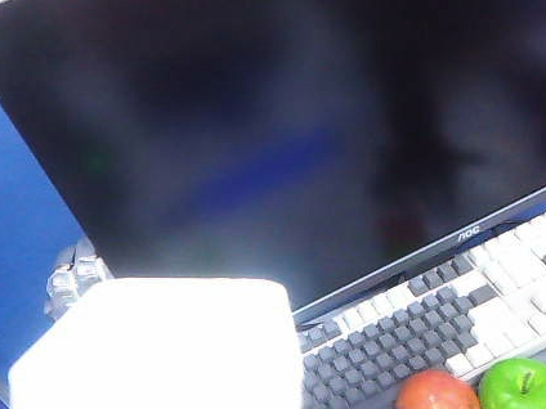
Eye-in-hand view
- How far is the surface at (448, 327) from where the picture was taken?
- 66 cm
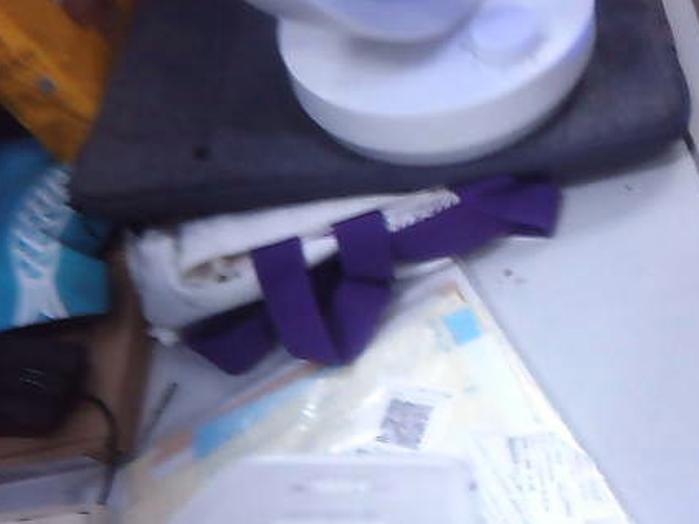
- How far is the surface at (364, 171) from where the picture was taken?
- 49 cm
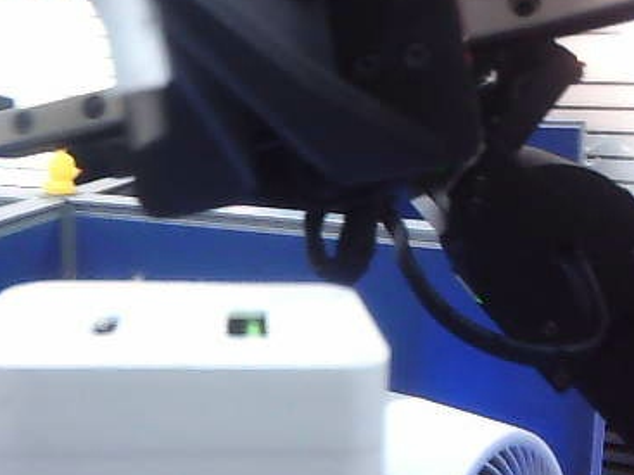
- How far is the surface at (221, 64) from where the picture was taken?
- 14 cm
